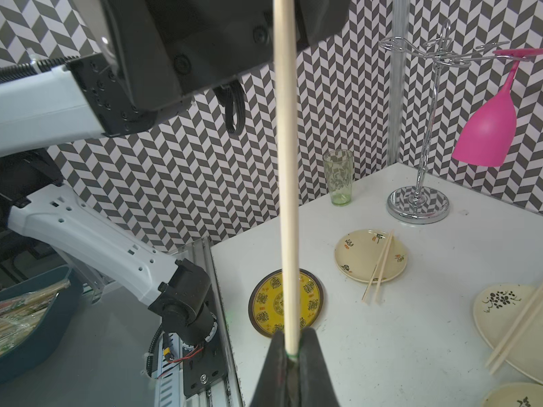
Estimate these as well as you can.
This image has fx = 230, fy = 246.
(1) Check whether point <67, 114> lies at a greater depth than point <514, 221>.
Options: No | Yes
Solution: No
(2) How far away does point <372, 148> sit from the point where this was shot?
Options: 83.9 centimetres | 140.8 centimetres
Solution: 83.9 centimetres
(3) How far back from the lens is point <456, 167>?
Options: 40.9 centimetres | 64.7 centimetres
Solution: 64.7 centimetres
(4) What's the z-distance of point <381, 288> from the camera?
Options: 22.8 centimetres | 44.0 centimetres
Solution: 44.0 centimetres
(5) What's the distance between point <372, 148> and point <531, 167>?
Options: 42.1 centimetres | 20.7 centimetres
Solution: 42.1 centimetres
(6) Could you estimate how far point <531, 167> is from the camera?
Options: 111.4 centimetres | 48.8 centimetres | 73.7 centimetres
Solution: 48.8 centimetres
